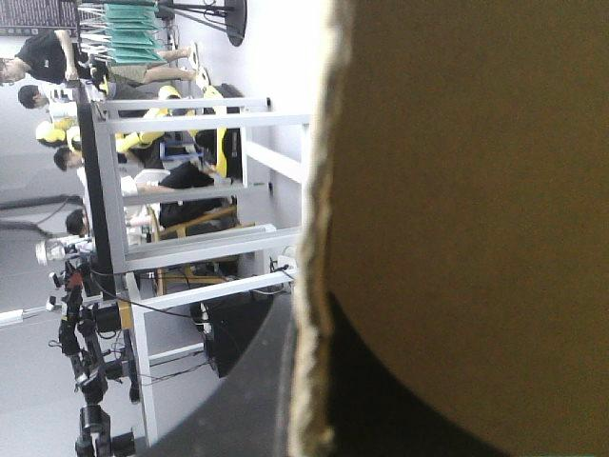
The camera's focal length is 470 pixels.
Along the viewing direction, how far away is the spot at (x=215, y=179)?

approximately 3.62 metres

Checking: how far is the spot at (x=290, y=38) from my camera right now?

approximately 2.42 metres

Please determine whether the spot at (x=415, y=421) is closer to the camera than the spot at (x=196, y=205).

yes

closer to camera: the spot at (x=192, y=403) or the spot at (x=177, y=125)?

the spot at (x=177, y=125)

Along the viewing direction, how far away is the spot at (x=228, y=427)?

approximately 0.07 metres

